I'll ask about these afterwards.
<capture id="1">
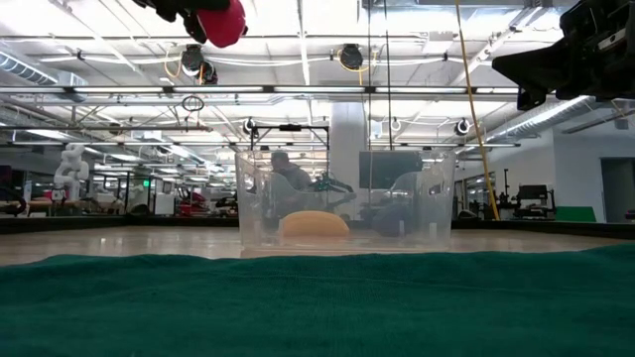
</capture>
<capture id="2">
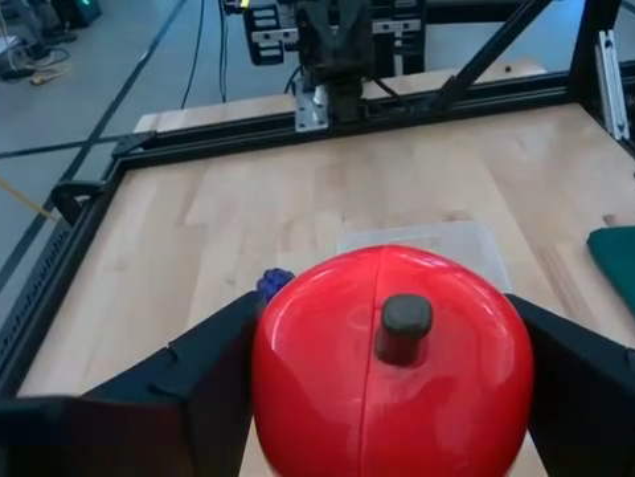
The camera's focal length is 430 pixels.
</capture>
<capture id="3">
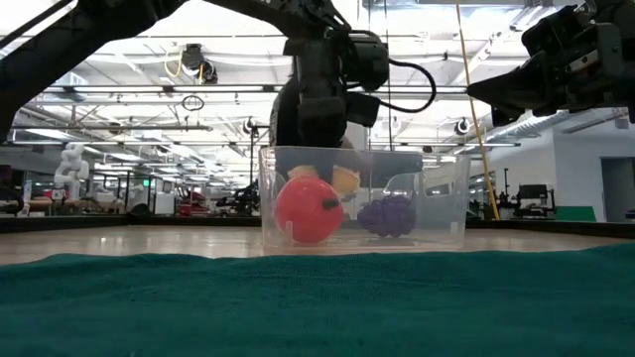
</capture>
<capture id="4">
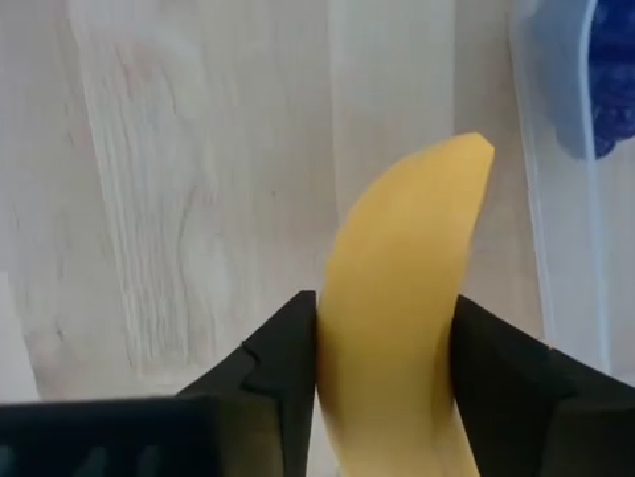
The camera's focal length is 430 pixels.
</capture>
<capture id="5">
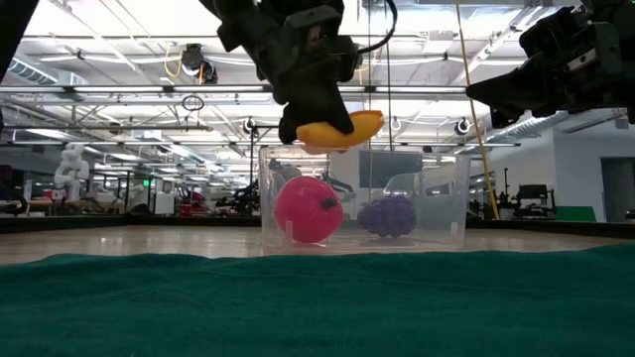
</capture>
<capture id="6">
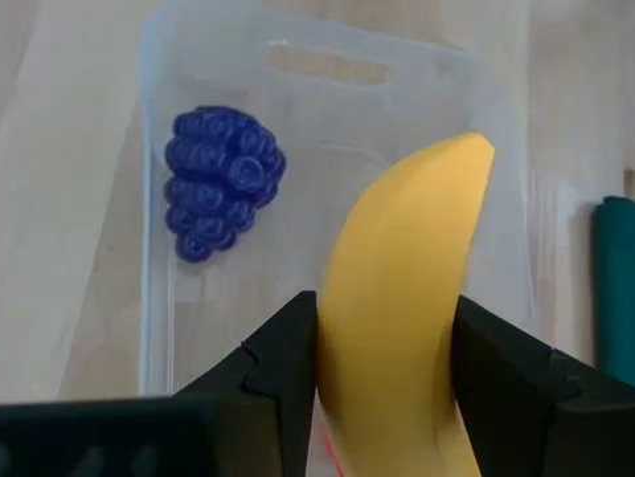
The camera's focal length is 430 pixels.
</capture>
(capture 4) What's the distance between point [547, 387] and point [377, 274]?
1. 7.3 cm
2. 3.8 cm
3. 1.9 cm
2
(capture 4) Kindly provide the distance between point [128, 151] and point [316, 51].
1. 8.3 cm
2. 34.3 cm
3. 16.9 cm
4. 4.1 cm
1
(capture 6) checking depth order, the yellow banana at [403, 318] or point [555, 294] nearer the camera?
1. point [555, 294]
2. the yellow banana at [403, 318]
2
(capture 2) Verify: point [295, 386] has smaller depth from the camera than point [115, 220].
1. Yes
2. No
1
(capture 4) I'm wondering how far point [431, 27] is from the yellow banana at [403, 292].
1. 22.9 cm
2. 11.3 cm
2
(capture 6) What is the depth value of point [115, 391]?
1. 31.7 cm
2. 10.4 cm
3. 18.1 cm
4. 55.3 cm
3
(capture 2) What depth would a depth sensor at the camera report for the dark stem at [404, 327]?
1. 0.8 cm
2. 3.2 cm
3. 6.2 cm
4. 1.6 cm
3
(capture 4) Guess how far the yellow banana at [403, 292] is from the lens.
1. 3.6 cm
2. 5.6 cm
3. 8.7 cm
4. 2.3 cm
3
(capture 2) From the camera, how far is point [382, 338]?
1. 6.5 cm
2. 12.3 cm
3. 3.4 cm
1
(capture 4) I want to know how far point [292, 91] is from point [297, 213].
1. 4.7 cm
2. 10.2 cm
1
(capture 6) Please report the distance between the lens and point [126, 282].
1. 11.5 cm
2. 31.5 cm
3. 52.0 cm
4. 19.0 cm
4
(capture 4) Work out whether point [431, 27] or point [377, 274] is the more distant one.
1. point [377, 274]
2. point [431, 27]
2
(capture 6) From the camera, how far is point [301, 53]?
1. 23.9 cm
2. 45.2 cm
1
